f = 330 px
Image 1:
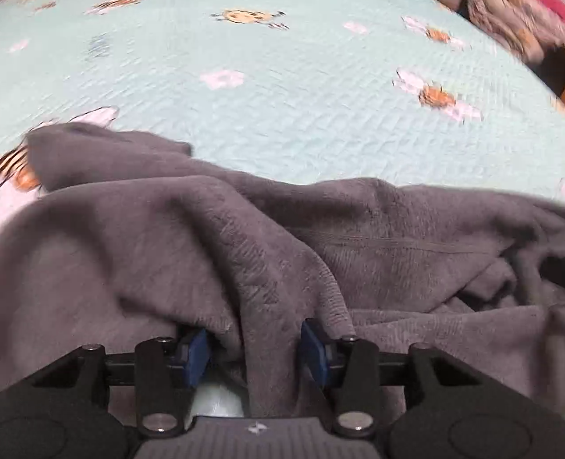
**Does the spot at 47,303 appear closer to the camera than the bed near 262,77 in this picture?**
yep

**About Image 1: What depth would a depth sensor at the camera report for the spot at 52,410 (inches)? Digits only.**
2.1

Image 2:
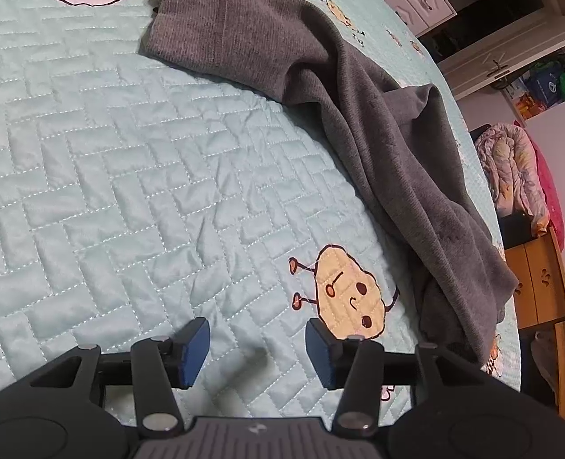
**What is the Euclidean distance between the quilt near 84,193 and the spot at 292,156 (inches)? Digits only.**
6.3

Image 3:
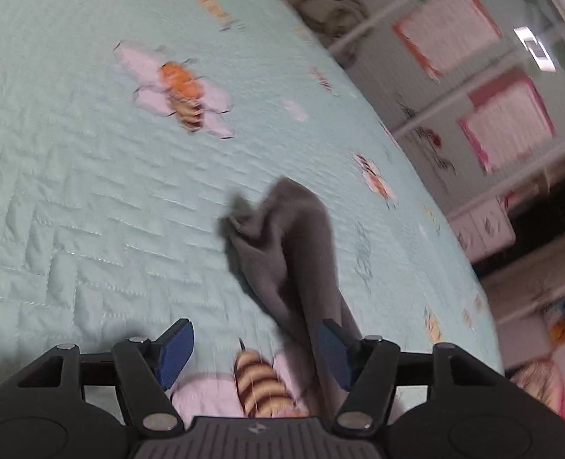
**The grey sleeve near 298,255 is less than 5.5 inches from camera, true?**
nope

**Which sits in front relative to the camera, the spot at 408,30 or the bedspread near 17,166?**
bedspread near 17,166

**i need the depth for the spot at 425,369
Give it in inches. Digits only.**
3.4

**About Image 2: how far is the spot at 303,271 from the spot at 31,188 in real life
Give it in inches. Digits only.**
6.5

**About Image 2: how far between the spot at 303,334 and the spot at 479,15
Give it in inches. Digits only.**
199.1

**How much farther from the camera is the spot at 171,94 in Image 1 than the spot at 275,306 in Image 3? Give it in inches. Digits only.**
3.0

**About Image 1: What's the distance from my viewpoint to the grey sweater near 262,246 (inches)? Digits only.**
5.3

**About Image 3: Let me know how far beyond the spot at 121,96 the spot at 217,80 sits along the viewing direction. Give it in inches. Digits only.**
5.9

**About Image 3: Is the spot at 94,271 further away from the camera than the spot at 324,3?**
nope

